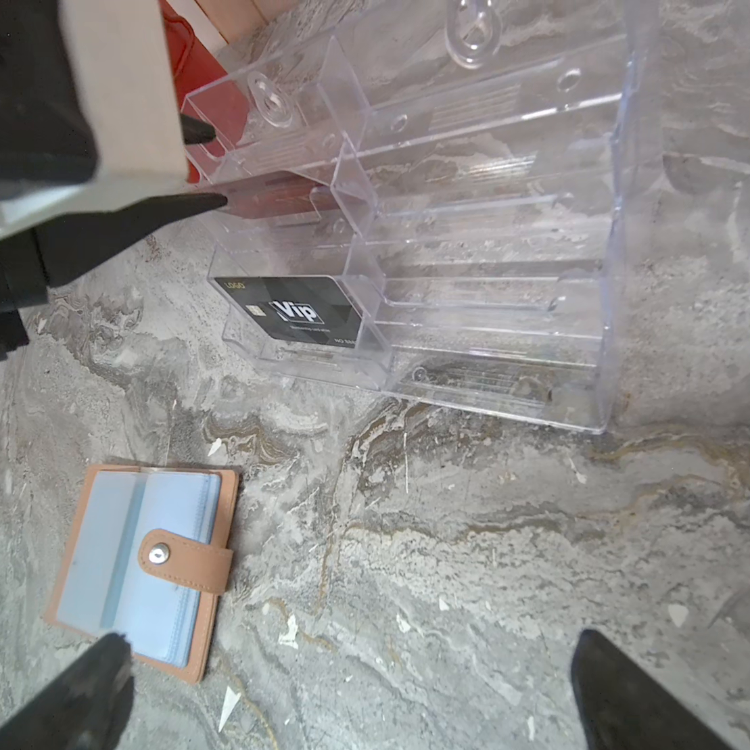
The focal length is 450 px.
Seen from the hand camera, aiming at the black card calls for a shift up.
The side-to-side move that centers the gripper on the black card is one inch to the left.
The forward distance from the fingertips along the gripper's axis to the black card is six inches.
